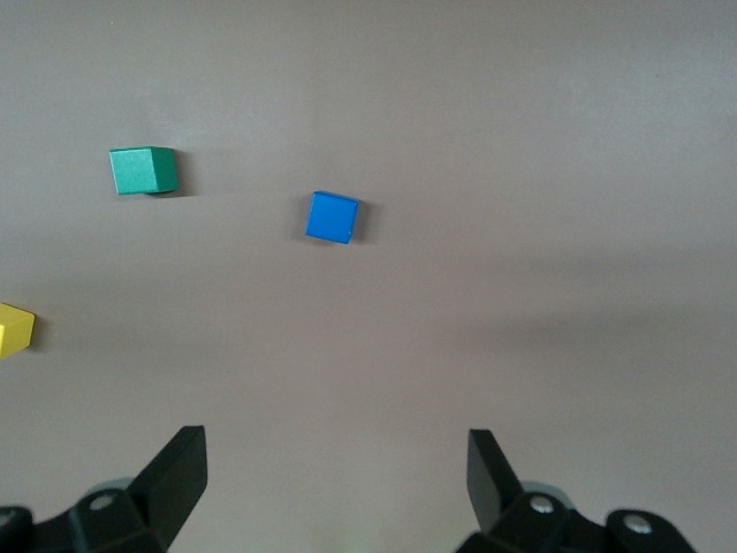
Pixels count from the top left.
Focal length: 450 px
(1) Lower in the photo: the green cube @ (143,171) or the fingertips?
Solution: The fingertips.
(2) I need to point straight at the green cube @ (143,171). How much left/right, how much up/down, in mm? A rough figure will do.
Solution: Left 241mm, up 140mm.
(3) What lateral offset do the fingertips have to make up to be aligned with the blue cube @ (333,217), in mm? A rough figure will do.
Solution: Left 28mm.
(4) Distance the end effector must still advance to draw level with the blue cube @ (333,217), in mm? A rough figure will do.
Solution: 345mm.
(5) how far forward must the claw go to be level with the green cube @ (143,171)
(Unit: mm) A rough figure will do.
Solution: 353mm.
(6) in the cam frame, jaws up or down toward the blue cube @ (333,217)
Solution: Up.
